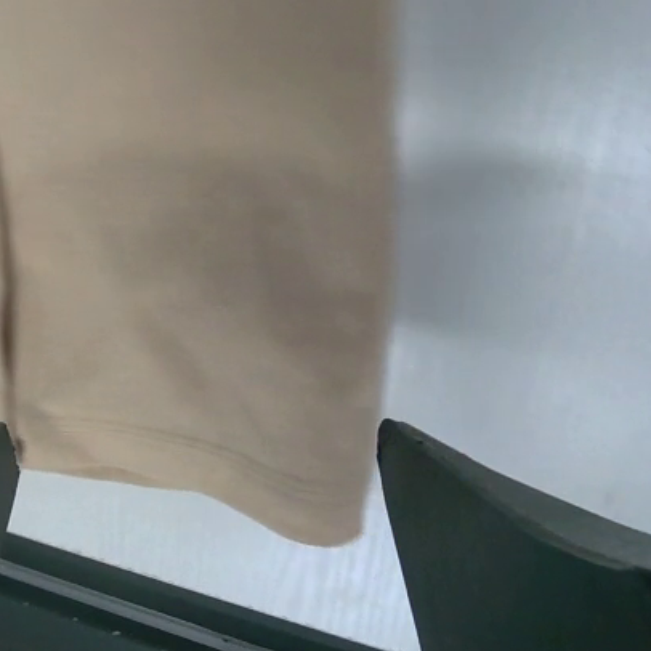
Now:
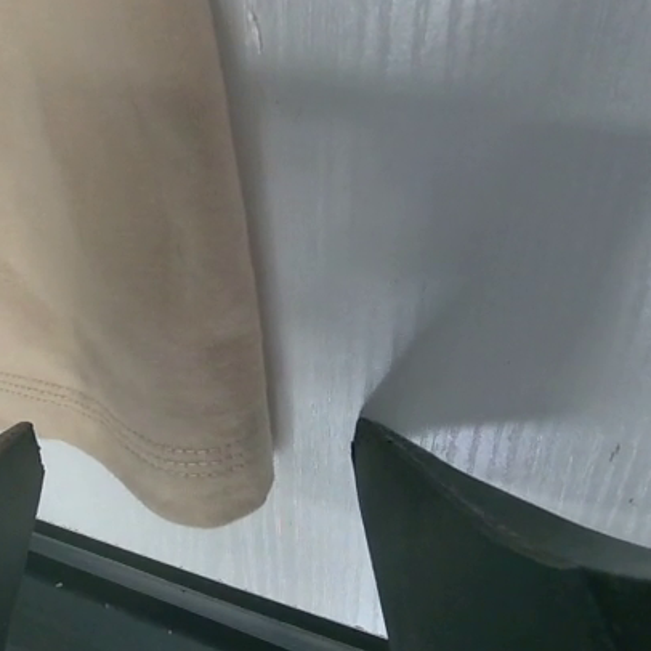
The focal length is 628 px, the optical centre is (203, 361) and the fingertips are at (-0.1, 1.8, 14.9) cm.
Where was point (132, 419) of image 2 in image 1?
[272, 465]
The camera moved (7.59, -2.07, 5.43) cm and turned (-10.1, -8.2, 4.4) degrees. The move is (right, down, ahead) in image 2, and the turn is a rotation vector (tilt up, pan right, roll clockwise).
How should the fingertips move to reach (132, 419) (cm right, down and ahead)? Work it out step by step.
Match in image 1: (272, 465)
Lens distortion: small
With the camera's turn undone = (272, 465) rotated by (10.1, 8.2, -4.4) degrees = (367, 345)
Disparity in x = 367 − 132 = 235 px
Pixels from centre = 367 − 203 = 164 px
Depth = (focal length × move right − pixels from centre × move ahead) / disparity = (628 × 7.59 − 164 × 5.43) / 235 = (4766.52 − 890.52) / 235 = 3876 / 235 = 16.5 cm
Right of the camera = (x − centre x) × depth / focal length = (132 − 203) × 16.5 / 628 = -1.9 cm
Down from the camera = (y − centre y) × depth / focal length = (419 − 361) × 16.5 / 628 = 1.5 cm
Offset = (right, down, depth) − fingertips = (-1.9, 1.5, 16.5) − (-0.1, 1.8, 14.9) = (-1.8, -0.3, 1.6) cm
Between the fingers? maybe
